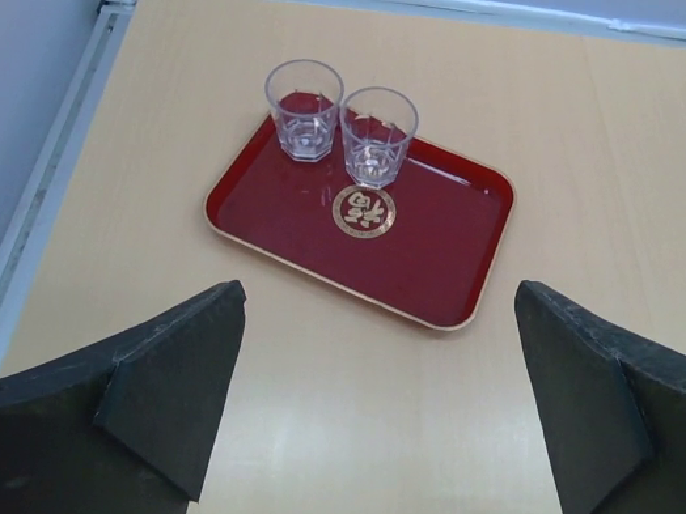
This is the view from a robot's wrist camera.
[INFO] lateral correction for the tray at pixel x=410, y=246: right
[INFO] end effector approach distance the tray: 186 millimeters
[INFO] camera depth of the gold emblem: 448 millimeters
[INFO] left or right from the gripper to the gold emblem: left
